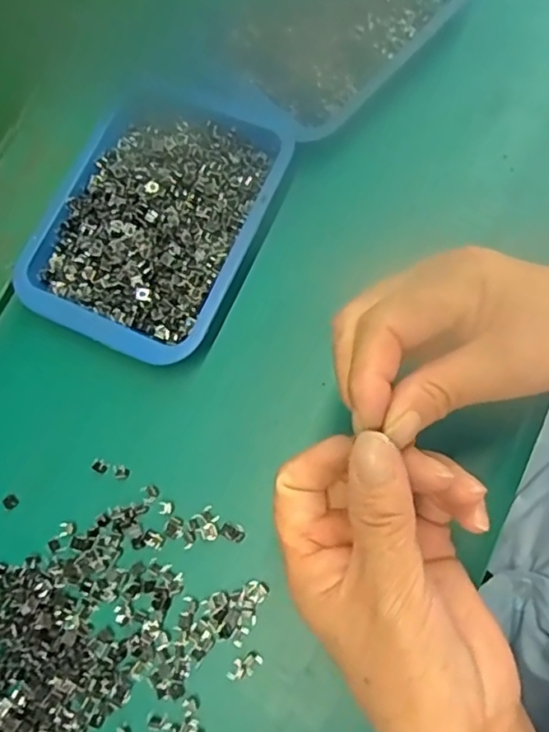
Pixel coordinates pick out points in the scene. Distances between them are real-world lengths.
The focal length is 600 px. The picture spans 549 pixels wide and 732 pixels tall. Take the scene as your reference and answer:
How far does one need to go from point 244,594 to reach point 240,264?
0.565ft

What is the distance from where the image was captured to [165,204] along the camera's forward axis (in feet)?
1.125

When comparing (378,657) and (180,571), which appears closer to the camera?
(378,657)

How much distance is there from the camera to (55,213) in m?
0.351

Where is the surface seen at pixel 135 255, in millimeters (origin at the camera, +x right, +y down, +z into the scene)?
(-76, -61, 333)

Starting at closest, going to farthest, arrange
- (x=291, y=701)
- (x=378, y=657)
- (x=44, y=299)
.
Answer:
(x=378, y=657) → (x=291, y=701) → (x=44, y=299)

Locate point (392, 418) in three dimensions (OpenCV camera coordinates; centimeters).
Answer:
(4.3, 1.9, 21.6)

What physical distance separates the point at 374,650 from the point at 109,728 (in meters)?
0.168

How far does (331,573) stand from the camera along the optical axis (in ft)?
0.716

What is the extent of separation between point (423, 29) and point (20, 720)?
0.423m

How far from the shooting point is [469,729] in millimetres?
199

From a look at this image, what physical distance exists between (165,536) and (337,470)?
0.128 metres

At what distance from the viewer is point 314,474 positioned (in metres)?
0.230

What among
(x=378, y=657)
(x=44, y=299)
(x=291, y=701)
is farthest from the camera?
(x=44, y=299)

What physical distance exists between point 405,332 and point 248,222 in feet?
0.478

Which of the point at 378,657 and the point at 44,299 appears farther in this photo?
the point at 44,299

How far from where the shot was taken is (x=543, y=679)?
1.166 ft

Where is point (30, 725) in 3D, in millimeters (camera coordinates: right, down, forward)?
(-118, 173, 295)

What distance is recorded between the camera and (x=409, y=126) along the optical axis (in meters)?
0.341

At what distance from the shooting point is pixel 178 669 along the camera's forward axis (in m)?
0.297

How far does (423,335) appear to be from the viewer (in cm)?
21.5

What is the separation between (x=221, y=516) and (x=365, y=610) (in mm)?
126
